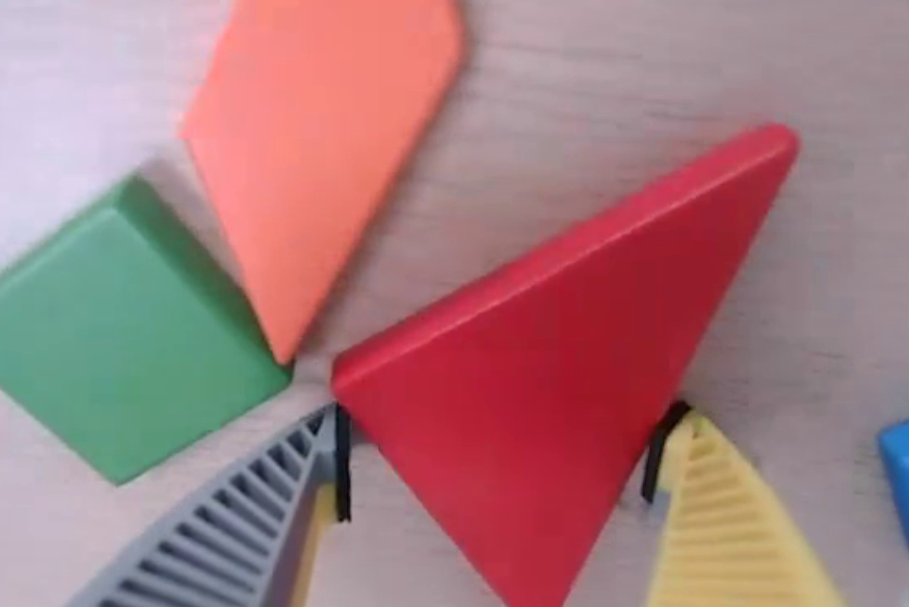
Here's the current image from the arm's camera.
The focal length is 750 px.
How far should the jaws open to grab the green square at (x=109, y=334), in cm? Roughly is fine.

Probably around 3 centimeters.

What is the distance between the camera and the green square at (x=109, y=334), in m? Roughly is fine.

Approximately 0.10 meters.

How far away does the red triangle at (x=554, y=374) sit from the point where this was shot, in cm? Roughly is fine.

11 centimeters from the camera.

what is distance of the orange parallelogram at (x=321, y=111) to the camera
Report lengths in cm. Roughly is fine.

Roughly 9 centimeters.

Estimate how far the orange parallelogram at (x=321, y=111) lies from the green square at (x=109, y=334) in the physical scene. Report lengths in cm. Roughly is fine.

About 4 centimeters.

